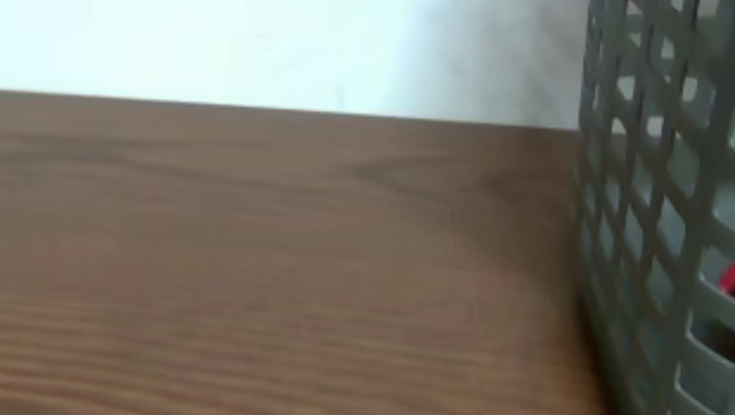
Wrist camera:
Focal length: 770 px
- What is the distance between the camera and the spot at <152, 252>?
[A] 62.3 cm
[B] 43.7 cm
[C] 88.8 cm
- B
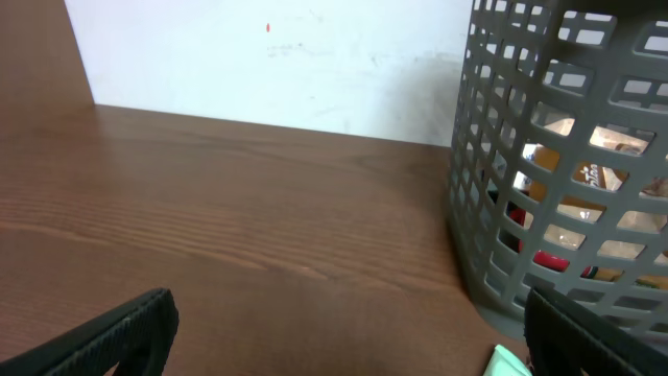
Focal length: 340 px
- What is the distance between the camera and the spot at <468, 311>?
[A] 30.2 cm
[B] 17.3 cm
[C] 52.9 cm
[D] 92.4 cm
- A
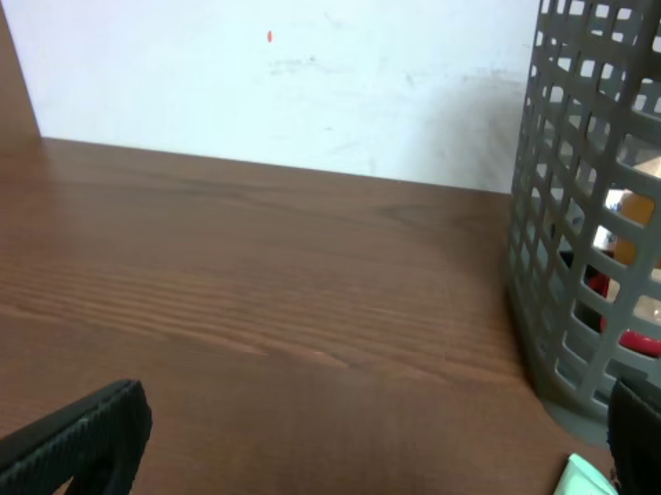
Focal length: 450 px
- What is the distance between the camera and the spot at <339, 442>?
[A] 6.5 cm
[B] 13.3 cm
[C] 27.1 cm
[D] 55.5 cm
- C
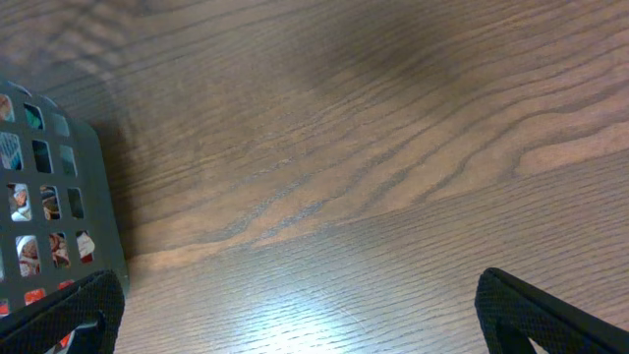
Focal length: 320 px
- What is the distance between the camera and the spot at <152, 46>?
[A] 58.0 cm
[B] 16.7 cm
[C] 31.2 cm
- C
